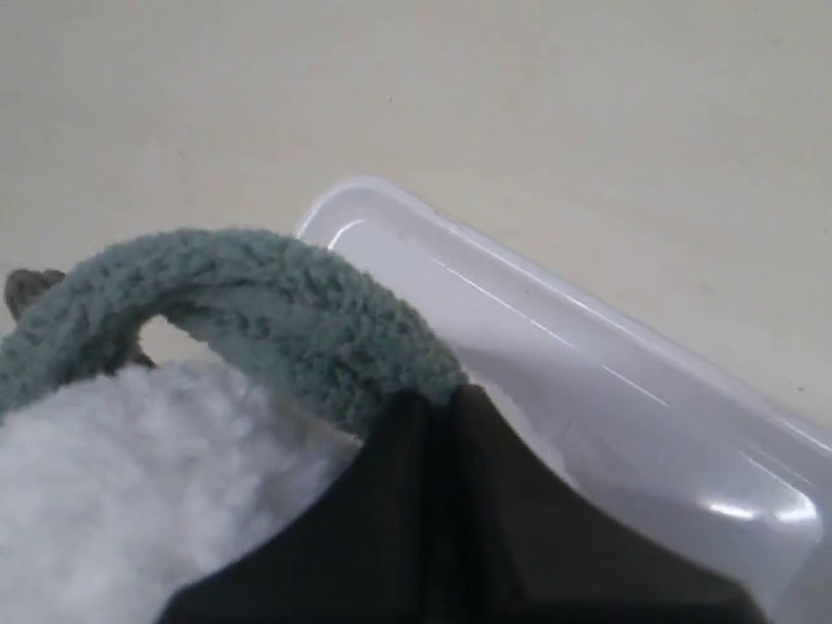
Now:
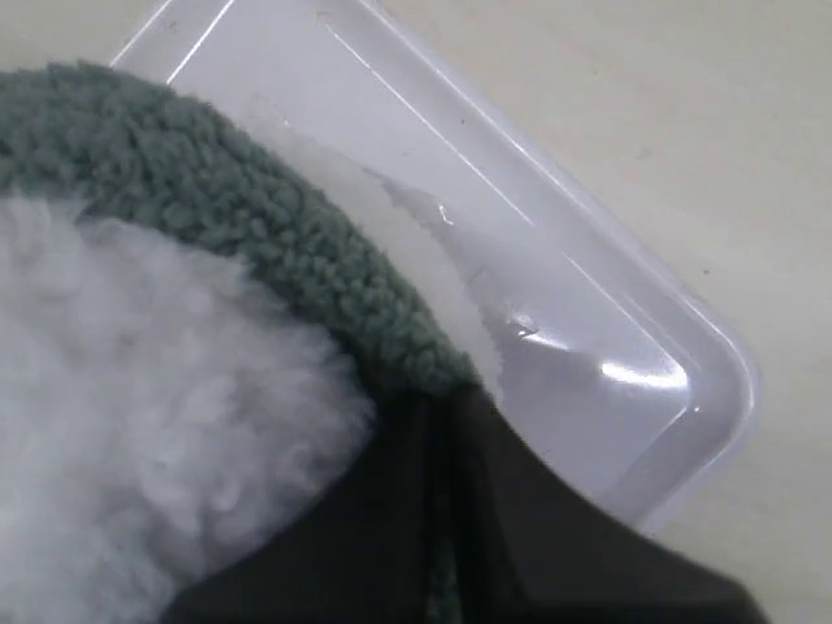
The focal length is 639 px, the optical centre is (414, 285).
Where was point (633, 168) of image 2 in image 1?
[696, 303]
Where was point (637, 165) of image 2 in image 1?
[699, 300]
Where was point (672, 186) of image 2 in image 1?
[740, 313]
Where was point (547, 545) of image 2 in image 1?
on the gripper
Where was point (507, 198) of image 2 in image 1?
[581, 351]
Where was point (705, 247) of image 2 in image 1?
[792, 366]
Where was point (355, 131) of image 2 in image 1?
[440, 318]
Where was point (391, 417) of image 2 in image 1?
on the gripper
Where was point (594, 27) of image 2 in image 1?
[628, 193]
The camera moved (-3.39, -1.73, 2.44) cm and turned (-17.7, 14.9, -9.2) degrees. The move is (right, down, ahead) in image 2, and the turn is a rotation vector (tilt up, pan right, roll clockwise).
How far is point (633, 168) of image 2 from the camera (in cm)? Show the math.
Match in image 1: (696, 303)
Lens distortion: small
Without the rotation = (696, 303) rotated by (17.7, -14.9, 9.2) degrees = (528, 138)
Shift in x = 528 - 633 = -105 px
Pixels from centre = 528 - 414 = 114 px
Depth = (focal length * move right - pixels from centre * move ahead) / shift = (639 * (-3.39) - 114 * 2.44) / (-105) = (-2166.21 - 278.16) / (-105) = -2444.37 / (-105) = 23.3 cm
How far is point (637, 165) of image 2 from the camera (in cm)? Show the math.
Match in image 1: (699, 300)
Lens distortion: small
Without the rotation = (699, 300) rotated by (17.7, -14.9, 9.2) degrees = (532, 135)
Shift in x = 532 - 637 = -105 px
Pixels from centre = 532 - 414 = 118 px
Depth = (focal length * move right - pixels from centre * move ahead) / shift = (639 * (-3.39) - 118 * 2.44) / (-105) = (-2166.21 - 287.92) / (-105) = -2454.13 / (-105) = 23.4 cm
